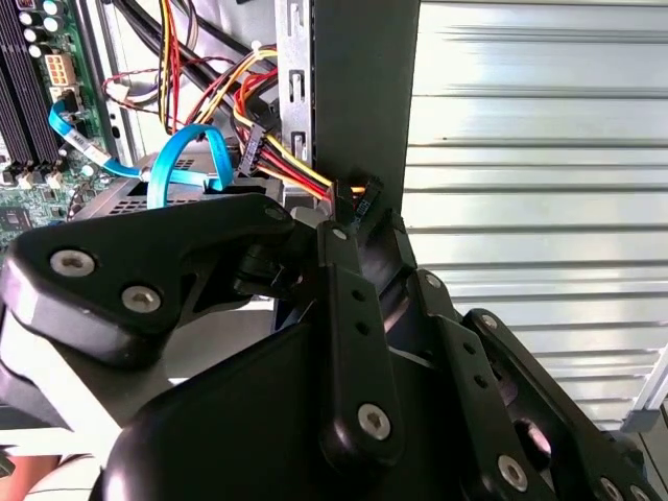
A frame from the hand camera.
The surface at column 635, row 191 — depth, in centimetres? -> 36.7 cm
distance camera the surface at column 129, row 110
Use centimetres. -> 30.4 cm
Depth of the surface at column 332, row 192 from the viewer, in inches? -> 5.9 in
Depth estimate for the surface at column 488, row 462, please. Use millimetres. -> 67 mm
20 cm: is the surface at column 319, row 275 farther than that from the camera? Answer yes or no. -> no
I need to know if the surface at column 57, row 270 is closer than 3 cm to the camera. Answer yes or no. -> no
